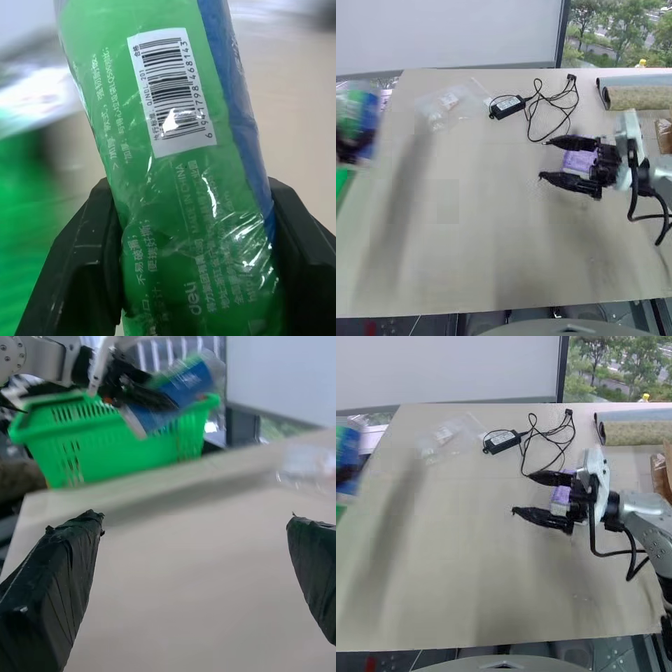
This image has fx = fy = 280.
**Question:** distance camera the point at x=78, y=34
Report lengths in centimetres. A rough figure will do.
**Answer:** 7 cm

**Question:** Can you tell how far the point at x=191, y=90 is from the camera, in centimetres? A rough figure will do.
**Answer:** 6 cm

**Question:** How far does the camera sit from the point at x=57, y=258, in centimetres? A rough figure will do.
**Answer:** 6 cm

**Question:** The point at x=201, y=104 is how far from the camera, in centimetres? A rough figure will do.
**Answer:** 6 cm

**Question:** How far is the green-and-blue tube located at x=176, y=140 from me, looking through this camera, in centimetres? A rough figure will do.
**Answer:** 6 cm

